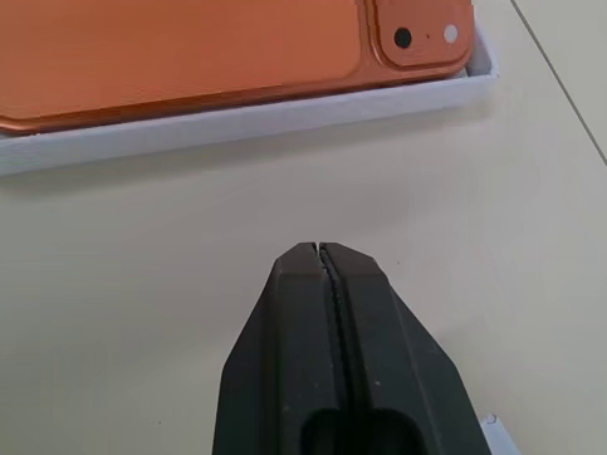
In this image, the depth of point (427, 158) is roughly 196 millimeters.
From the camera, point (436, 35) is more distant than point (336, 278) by 99 millimeters.
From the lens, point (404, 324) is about 71 millimeters away.
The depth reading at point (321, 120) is 179 millimeters.
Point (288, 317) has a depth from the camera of 69 millimeters.
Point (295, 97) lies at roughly 161 millimeters from the camera.
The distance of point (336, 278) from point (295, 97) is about 98 millimeters.
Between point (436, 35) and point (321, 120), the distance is 50 millimeters.
